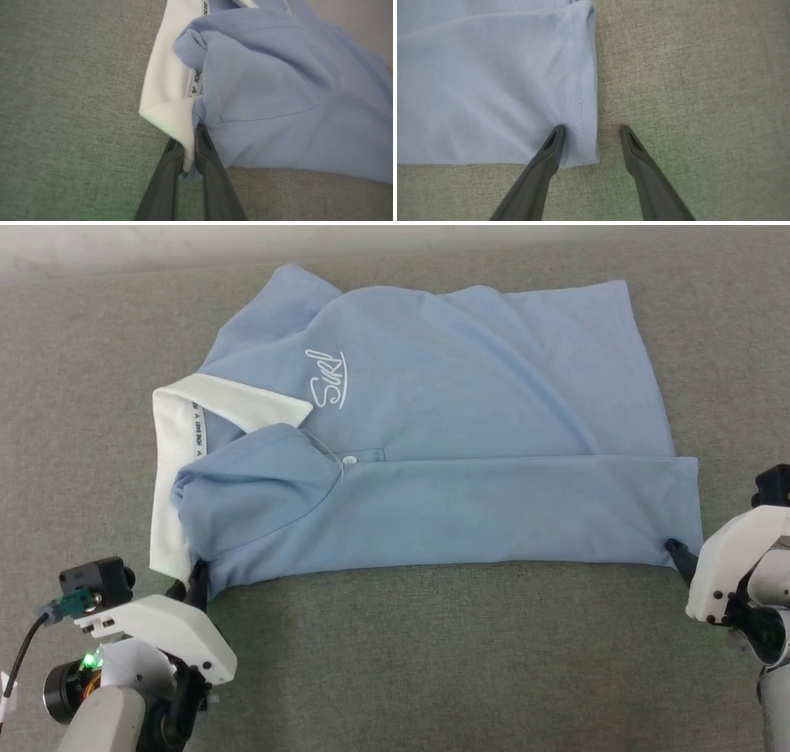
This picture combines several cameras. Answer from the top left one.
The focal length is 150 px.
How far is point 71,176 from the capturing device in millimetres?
81

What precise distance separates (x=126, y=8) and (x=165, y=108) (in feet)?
0.365

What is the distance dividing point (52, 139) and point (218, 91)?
0.102 metres

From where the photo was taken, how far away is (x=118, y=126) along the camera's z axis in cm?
9.6

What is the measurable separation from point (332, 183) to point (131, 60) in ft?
0.671

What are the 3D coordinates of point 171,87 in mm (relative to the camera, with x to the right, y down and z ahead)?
(-18, -14, 107)

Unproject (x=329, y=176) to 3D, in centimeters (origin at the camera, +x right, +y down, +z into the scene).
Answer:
(12.2, 6.4, 13.3)

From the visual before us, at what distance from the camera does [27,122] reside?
8.4 centimetres

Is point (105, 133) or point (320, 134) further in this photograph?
point (320, 134)

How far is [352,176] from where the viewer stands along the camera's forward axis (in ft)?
0.456

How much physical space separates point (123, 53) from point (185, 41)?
0.049m

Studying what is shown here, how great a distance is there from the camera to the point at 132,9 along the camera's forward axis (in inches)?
5.45

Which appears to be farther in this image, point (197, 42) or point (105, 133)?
point (197, 42)

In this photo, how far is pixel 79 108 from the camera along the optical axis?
9.3 cm

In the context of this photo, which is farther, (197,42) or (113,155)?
(197,42)

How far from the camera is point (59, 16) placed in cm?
11.6

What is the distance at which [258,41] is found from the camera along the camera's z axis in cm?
12.0

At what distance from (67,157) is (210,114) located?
0.286ft

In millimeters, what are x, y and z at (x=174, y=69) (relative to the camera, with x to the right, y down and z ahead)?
(-16, -28, 113)

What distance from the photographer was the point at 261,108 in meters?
0.116
